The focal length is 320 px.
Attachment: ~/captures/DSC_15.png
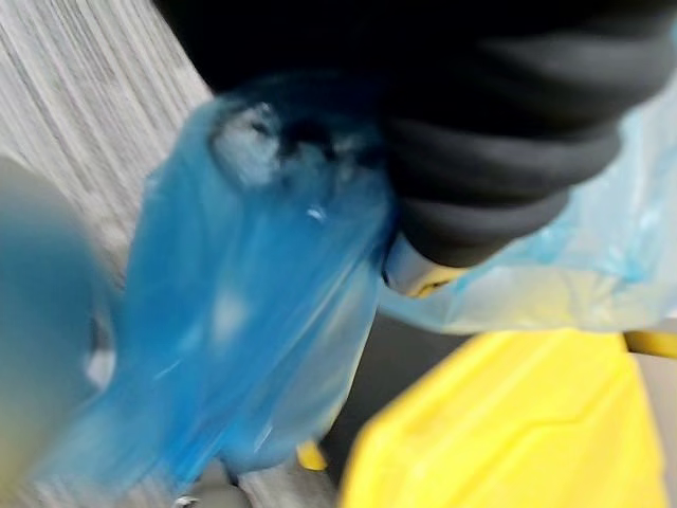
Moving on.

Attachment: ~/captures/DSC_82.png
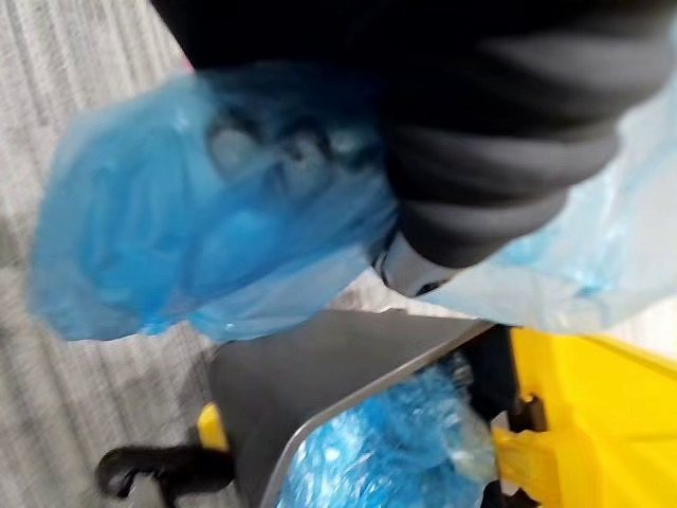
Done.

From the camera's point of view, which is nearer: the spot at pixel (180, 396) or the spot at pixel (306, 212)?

The spot at pixel (306, 212)

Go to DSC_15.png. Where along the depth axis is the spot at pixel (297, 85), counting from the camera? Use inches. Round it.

3 inches

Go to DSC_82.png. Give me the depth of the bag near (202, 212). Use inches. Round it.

4 inches

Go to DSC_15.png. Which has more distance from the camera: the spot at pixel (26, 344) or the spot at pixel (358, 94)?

The spot at pixel (26, 344)

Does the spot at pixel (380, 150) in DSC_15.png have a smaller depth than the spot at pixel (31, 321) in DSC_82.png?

Yes

